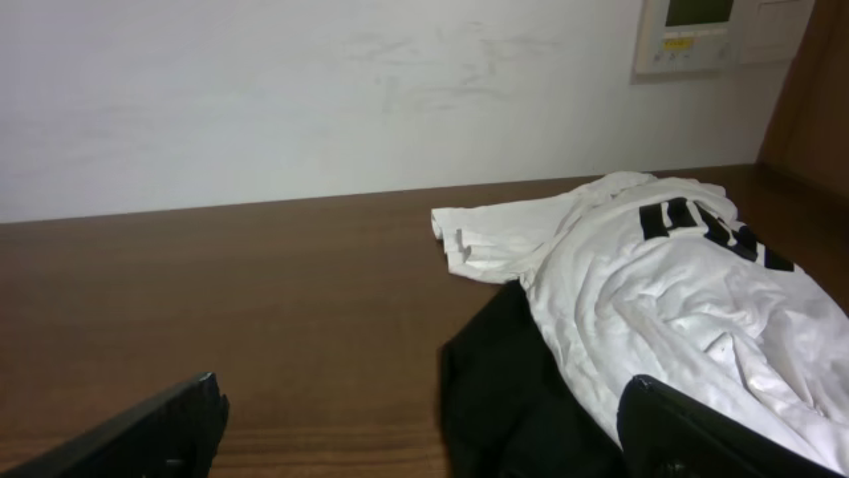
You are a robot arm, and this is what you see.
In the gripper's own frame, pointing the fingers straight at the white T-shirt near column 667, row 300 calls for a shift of 18.9 centimeters right and 11.0 centimeters down.
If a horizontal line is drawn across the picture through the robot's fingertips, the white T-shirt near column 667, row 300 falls above it.
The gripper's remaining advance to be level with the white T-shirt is 21.0 centimeters.
